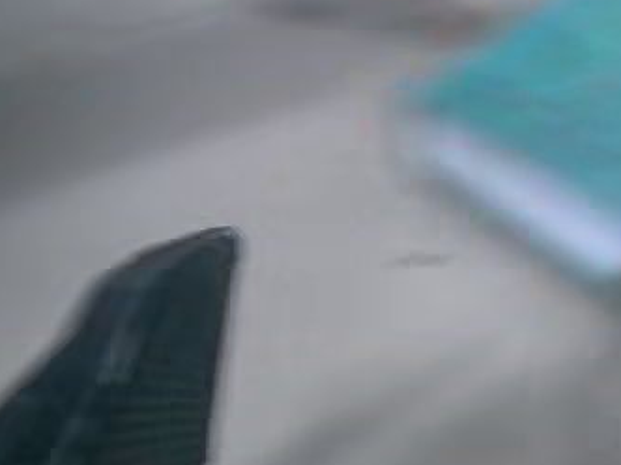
So how far away from us is the spot at pixel (x=367, y=428) in this picture?
19.8 centimetres.
how far away is the spot at pixel (x=201, y=409) from the camera in this shot
8.3 centimetres.
How far back from the lens is the spot at pixel (x=135, y=312)?
7.5 centimetres.
